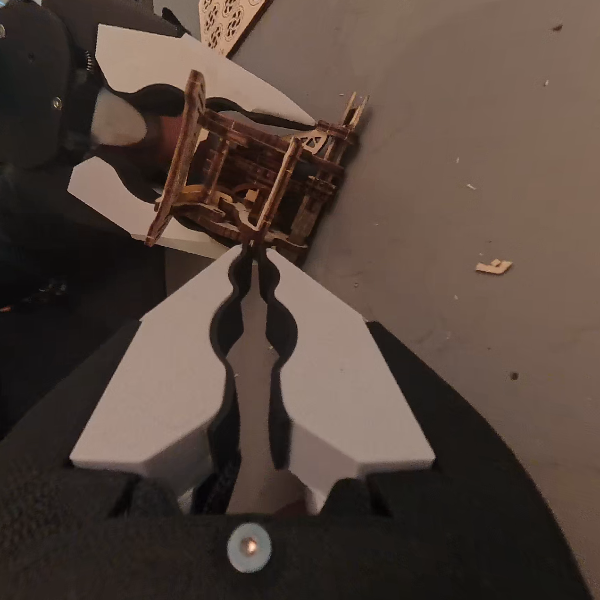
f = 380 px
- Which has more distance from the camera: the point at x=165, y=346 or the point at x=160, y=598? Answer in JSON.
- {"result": "point at x=165, y=346"}
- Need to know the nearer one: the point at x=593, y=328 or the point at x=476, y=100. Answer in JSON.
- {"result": "point at x=593, y=328"}
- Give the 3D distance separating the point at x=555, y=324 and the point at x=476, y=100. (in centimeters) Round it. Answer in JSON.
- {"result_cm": 7}
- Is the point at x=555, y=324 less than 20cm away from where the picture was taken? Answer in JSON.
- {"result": true}
